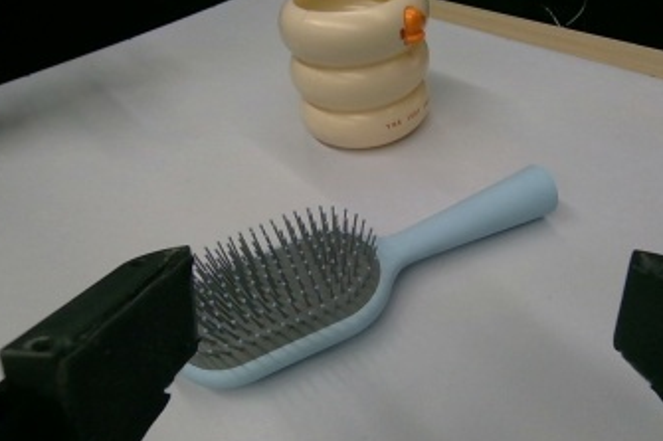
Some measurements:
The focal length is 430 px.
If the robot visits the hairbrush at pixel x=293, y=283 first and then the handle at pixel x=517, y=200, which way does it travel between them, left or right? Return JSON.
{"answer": "right"}
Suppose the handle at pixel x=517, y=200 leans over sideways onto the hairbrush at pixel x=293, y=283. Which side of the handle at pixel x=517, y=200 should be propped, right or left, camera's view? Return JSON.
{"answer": "left"}
